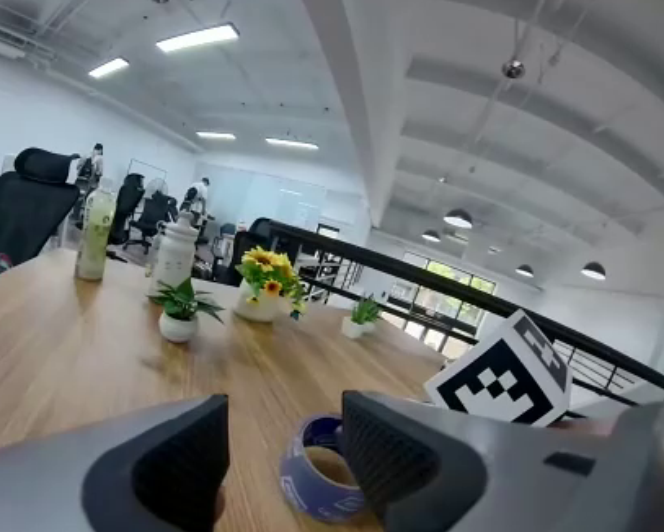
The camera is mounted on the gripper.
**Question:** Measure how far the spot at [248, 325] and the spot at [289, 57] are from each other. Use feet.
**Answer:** 13.6 ft or so.

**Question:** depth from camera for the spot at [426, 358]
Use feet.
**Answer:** It's about 2.4 ft away.

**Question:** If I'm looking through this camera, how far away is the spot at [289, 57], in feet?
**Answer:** 10.0 ft.

